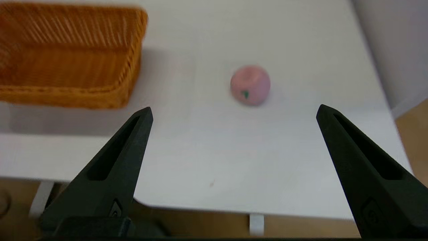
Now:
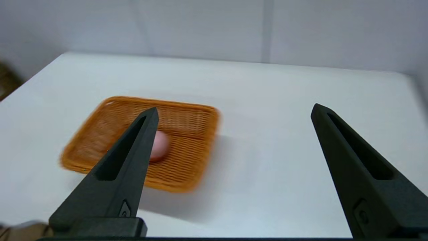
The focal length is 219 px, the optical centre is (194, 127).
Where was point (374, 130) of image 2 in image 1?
[281, 50]
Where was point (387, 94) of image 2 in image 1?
[288, 24]
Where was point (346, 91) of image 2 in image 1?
[255, 22]
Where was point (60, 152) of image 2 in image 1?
out of view
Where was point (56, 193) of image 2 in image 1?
out of view
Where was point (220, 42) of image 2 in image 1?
out of view
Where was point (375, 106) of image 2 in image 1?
[280, 32]
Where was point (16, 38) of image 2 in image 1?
out of view
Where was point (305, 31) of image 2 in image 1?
out of view
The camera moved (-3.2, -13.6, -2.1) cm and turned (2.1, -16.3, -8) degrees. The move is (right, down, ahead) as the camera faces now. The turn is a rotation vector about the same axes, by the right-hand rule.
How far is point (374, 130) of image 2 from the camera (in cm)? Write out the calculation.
Match in image 1: (281, 50)
Lens distortion: too large to triangulate
Depth ≈ 45.2 cm
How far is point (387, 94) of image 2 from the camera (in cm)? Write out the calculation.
Match in image 1: (288, 24)
Lens distortion: too large to triangulate
Depth ≈ 50.4 cm
